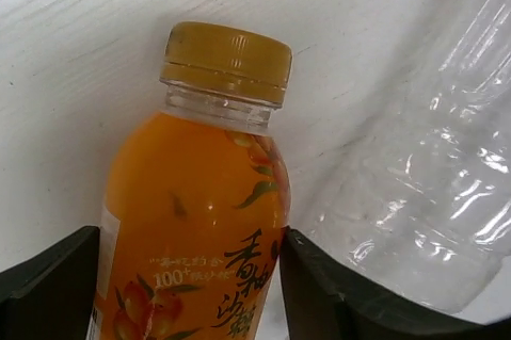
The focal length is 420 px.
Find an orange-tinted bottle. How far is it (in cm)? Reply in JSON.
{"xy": [192, 252], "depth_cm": 11.4}
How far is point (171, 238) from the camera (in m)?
0.113
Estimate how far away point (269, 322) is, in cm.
22.1
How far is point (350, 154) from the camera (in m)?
0.184
